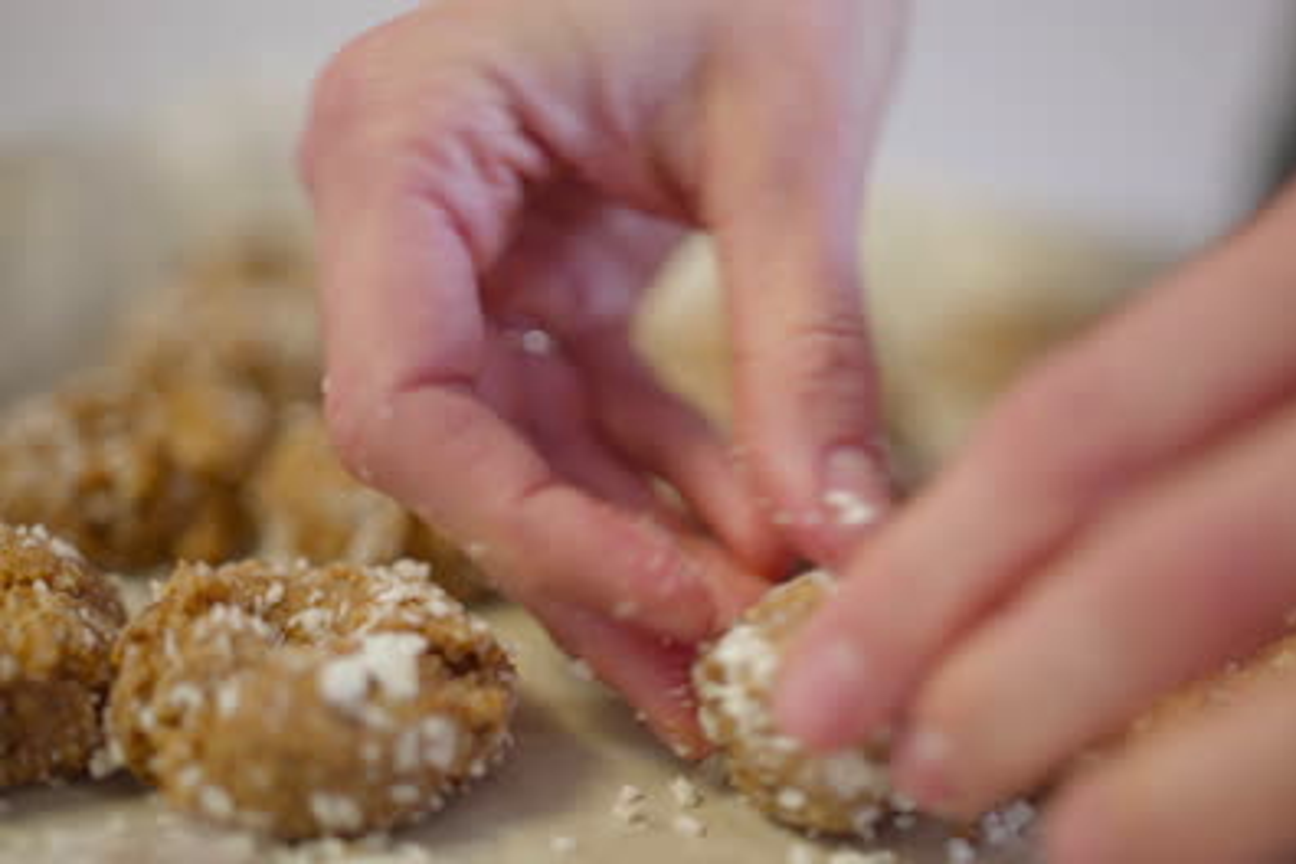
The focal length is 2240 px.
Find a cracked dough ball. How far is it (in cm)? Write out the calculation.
Location: (309, 698)
Edges: (112, 692), (512, 702)
Apparent span = √((512 − 112)² + (702 − 692)²) = 400 px
Physical span ≈ 4.0 cm
Distance from the camera = focal length × physical span / apparent span = 2240 × 4.0 / 400 = 22.4 cm
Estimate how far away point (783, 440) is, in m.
0.24
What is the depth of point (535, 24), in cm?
26.6
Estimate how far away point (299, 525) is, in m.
0.29
